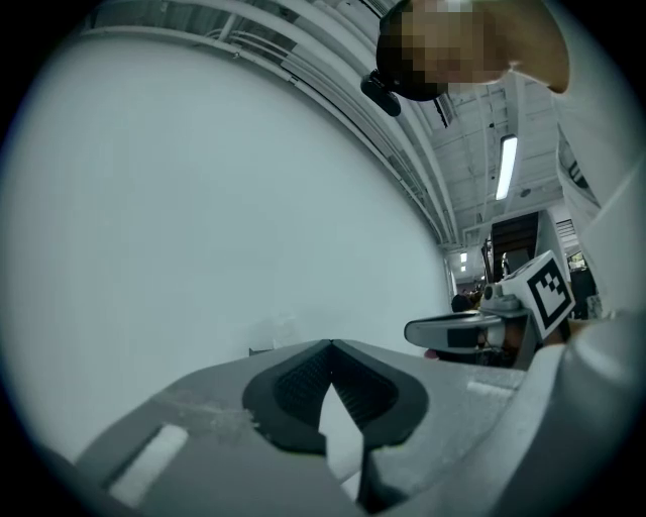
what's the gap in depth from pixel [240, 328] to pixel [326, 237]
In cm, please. 27 centimeters
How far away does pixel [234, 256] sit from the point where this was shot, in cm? 36 centimeters
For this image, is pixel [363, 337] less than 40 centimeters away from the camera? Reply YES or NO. NO
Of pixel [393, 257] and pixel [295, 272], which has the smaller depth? Pixel [295, 272]
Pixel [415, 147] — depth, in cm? 123 centimeters
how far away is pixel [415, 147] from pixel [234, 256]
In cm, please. 185 centimeters
